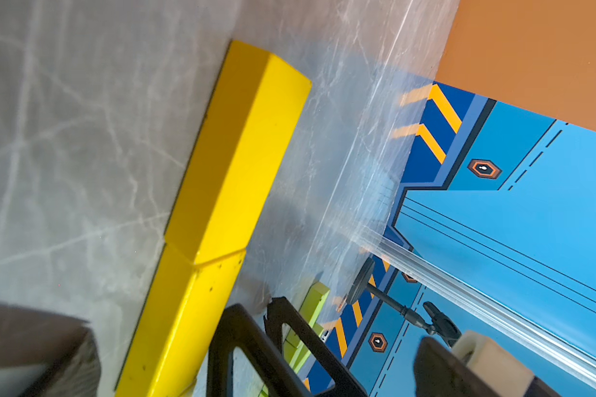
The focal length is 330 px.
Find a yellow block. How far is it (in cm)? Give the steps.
Position in the image: (262, 89)
Opposite edges: (196, 263), (274, 55)
Size in pixels = √((274 − 196)² + (263 − 55)²) = 222 px
Physical size ≈ 5.9 cm
Distance from the camera = focal length × physical size / size in pixels = 330 × 5.9 / 222 = 8.8 cm
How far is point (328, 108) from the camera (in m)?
0.167
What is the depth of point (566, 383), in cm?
72.4
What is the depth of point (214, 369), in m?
0.137
